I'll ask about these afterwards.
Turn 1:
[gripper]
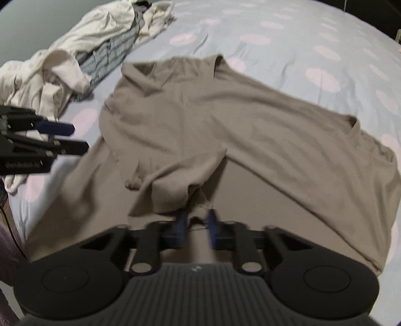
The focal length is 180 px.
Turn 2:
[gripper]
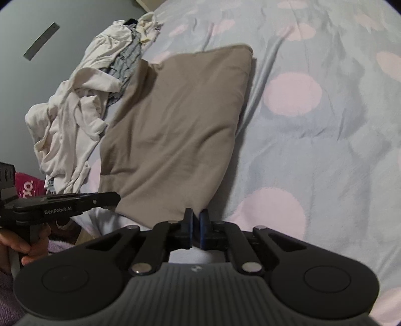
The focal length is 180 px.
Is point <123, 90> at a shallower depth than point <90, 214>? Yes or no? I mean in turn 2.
No
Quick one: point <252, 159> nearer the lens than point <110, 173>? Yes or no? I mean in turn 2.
Yes
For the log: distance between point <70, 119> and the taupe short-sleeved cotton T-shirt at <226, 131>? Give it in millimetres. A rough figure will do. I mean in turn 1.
300 mm
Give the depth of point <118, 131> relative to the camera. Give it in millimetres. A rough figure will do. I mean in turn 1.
236 mm
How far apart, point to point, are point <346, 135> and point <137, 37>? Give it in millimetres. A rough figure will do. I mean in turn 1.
512 mm
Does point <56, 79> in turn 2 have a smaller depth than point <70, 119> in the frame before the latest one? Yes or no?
No
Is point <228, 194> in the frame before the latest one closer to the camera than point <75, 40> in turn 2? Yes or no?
Yes
